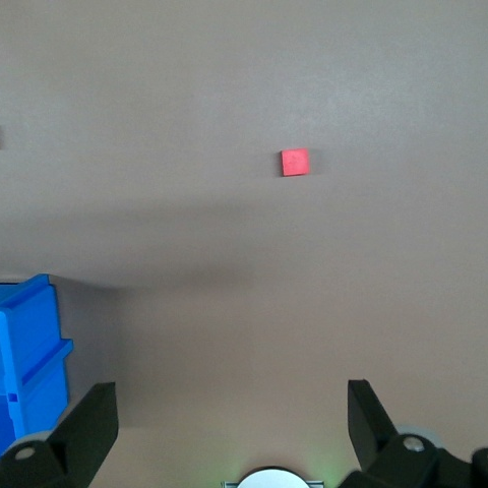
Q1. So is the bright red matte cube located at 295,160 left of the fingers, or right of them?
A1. For the bright red matte cube located at 295,160, it's right.

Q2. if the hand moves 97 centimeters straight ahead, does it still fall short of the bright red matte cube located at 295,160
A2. No.

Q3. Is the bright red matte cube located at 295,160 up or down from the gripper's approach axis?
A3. In the tool frame, pointing straight at the bright red matte cube located at 295,160 requires the gripper to move up.

